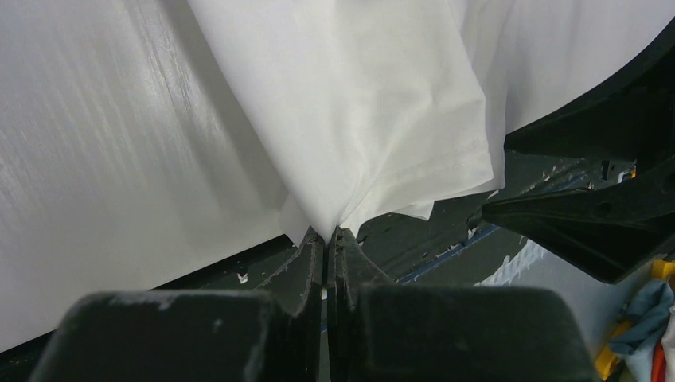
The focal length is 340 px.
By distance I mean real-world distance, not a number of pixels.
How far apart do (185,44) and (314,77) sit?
2.06 inches

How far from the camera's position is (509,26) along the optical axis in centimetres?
21.7

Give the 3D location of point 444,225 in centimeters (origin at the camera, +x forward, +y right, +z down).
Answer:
(24.0, 7.5, 2.4)

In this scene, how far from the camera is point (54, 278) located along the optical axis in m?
0.122

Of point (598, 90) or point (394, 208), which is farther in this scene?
point (598, 90)

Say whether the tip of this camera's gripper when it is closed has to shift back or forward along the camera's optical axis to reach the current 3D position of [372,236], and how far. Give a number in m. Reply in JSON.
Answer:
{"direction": "forward", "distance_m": 0.054}

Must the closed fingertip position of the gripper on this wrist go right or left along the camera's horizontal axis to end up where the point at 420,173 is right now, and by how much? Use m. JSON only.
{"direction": "right", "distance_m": 0.045}

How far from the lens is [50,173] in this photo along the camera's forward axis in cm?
11.3

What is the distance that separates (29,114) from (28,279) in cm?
5.7

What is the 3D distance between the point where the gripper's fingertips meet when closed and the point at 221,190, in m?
0.050

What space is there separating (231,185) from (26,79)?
73mm

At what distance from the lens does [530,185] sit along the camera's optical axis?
290 mm

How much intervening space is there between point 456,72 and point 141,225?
0.520ft

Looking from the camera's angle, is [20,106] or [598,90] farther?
[598,90]

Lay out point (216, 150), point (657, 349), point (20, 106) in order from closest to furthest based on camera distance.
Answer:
point (20, 106) < point (216, 150) < point (657, 349)

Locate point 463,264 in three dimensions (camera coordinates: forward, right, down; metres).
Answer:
(0.263, 0.097, 0.056)

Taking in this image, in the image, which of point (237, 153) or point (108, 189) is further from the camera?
point (237, 153)

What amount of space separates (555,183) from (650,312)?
40.2cm

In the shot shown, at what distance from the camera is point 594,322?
494mm

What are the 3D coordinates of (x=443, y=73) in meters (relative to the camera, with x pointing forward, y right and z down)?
(0.170, 0.053, -0.059)

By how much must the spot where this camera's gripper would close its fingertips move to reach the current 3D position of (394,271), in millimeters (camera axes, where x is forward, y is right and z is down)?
(73, 40, 34)

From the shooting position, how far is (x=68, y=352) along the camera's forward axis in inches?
1.15

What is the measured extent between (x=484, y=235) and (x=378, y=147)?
149 mm

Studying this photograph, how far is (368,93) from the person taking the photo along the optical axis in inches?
6.48

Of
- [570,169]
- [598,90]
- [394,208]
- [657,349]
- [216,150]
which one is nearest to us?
[216,150]

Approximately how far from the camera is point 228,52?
0.415 ft

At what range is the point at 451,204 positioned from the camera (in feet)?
0.781
